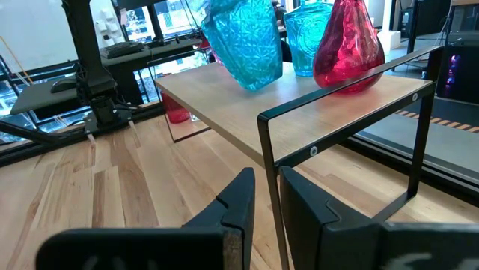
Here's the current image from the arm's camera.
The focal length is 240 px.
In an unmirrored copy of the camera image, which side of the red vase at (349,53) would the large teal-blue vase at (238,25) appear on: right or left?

left

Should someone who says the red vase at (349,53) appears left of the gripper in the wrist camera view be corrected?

yes

